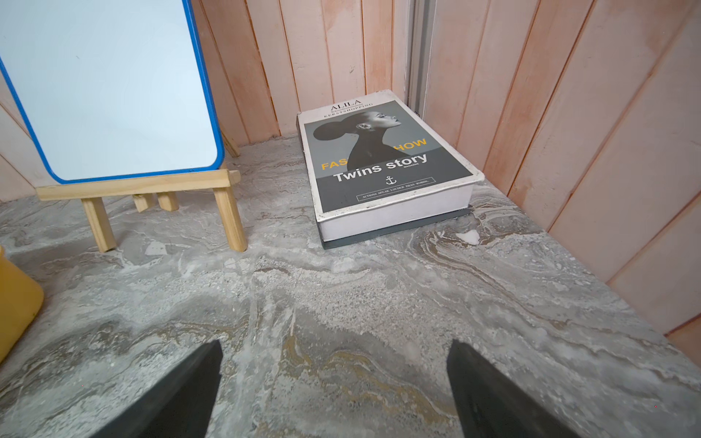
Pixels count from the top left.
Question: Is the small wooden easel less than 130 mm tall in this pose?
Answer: Yes.

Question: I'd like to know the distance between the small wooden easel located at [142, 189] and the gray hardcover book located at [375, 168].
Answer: Approximately 243 mm.

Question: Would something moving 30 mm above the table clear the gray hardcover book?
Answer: No.

